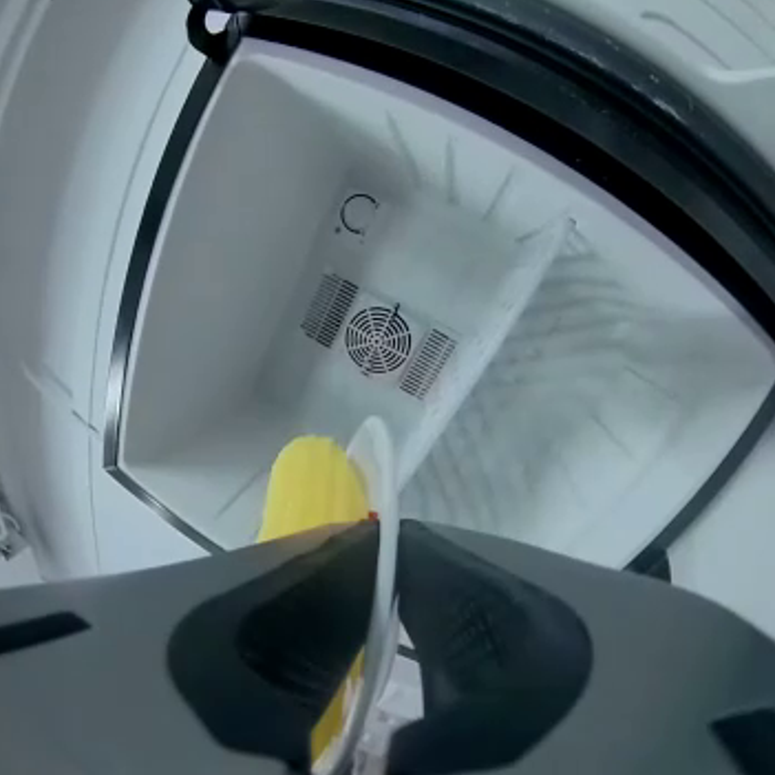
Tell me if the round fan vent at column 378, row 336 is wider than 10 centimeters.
no
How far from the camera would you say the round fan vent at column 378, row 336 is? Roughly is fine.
40 centimeters
